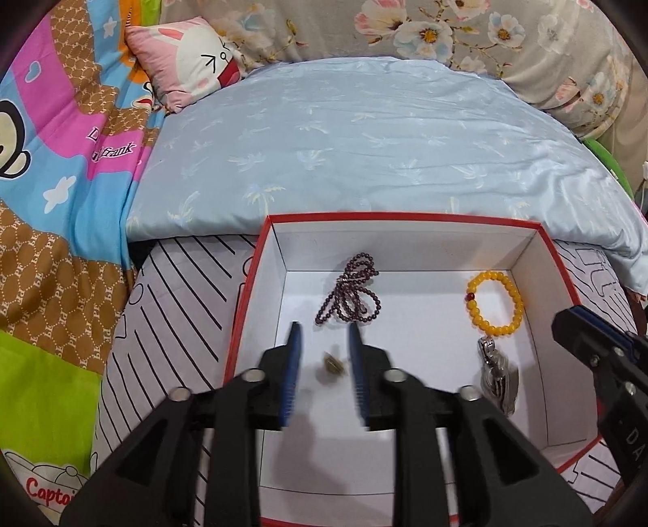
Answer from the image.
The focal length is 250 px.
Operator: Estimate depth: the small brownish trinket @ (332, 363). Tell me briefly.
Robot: I'd estimate 16.0 cm.
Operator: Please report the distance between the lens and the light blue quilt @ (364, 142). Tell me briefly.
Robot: I'd estimate 28.4 cm.
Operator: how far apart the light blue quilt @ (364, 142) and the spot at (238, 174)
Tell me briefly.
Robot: Close to 15.8 cm.
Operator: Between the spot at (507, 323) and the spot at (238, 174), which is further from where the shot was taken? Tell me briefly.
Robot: The spot at (238, 174) is deeper.
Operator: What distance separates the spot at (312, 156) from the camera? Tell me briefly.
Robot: Approximately 26.5 cm.
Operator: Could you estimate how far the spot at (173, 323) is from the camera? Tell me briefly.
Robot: About 18.8 cm.
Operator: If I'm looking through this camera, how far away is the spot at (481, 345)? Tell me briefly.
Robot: The spot at (481, 345) sits about 15.8 cm away.
